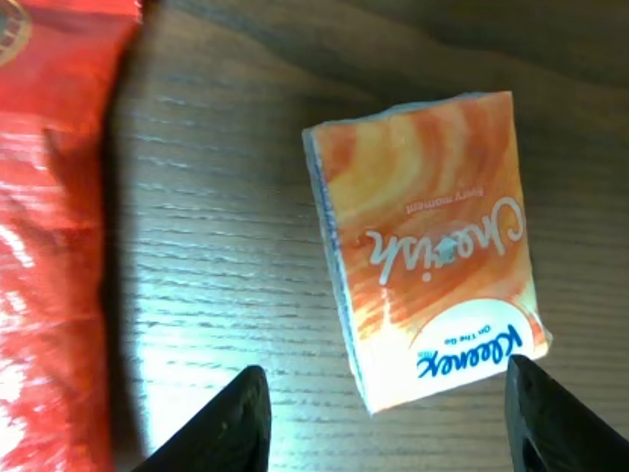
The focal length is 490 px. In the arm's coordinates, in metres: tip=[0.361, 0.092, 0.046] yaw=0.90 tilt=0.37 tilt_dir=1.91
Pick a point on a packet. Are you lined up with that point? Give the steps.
Packet: at (416, 164)
Going straight down, the gripper lands at: (352, 349)
Gap right in the image ≈ 0.015 m
Gap up in the image ≈ 0.046 m
Image right, in the arm's axes = (cos(yaw), sin(yaw)) = (cos(0.90), sin(0.90)) = (0.622, 0.783)
Image up, in the arm's axes = (-sin(yaw), cos(yaw)) = (-0.783, 0.622)
Move = gap right × image right + gap up × image up = 0.015 × (0.622, 0.783) + 0.046 × (-0.783, 0.622) = (-0.027, 0.040) m
Goal = tip + move = (0.361, 0.092) + (-0.027, 0.040) = (0.334, 0.132) m
Distance to move = √((-0.027)² + 0.040²) = 0.048 m
Lined up (within 0.02 m)? 0.048 ≥ 0.02, so no
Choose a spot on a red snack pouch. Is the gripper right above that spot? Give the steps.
Red snack pouch: at (18, 22)
Going straight down, the gripper lands at: (352, 349)
Gap right in the image ≈ -0.072 m
Gap up in the image ≈ 0.076 m
Image right, in the arm's axes = (cos(yaw), sin(yaw)) = (cos(0.90), sin(0.90)) = (0.622, 0.783)
Image up, in the arm's axes = (-sin(yaw), cos(yaw)) = (-0.783, 0.622)
Move = gap right × image right + gap up × image up = -0.072 × (0.622, 0.783) + 0.076 × (-0.783, 0.622) = (-0.104, -0.009) m
Goal = tip + move = (0.361, 0.092) + (-0.104, -0.009) = (0.257, 0.083) m
Distance to move = √((-0.104)² + (-0.009)²) = 0.104 m
Lined up (within 0.02 m)? 0.104 ≥ 0.02, so no
